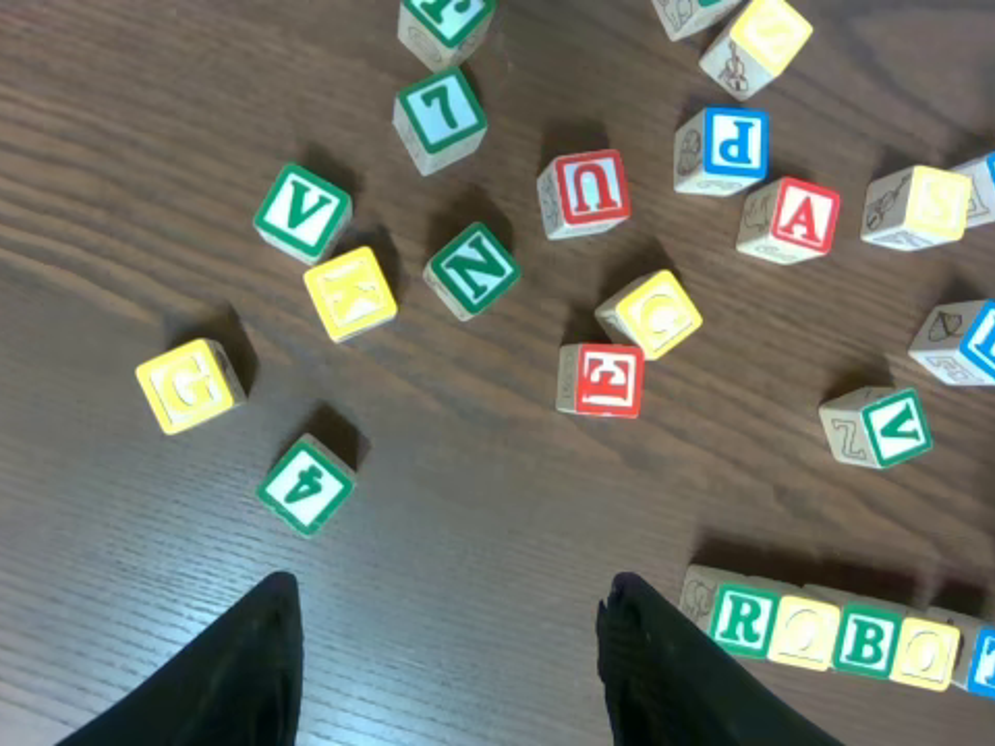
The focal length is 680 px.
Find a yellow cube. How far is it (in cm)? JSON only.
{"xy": [189, 384], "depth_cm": 26.7}
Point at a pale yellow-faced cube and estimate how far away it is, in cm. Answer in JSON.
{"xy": [347, 280], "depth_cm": 27.5}
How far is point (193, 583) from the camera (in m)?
0.297
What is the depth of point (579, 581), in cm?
31.7
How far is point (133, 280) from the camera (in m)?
0.294
